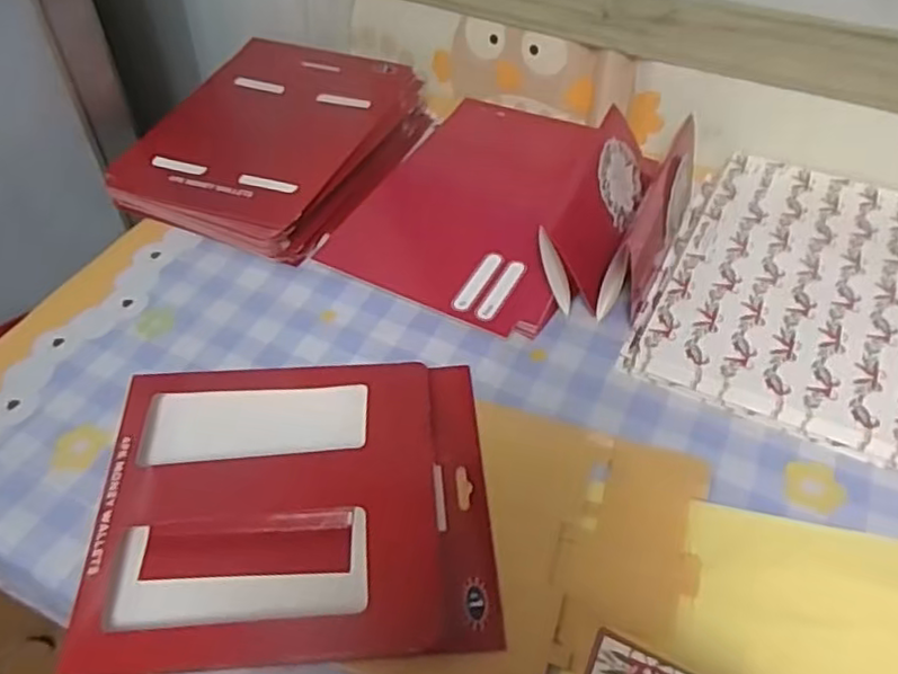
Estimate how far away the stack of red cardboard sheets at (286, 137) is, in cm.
68.8
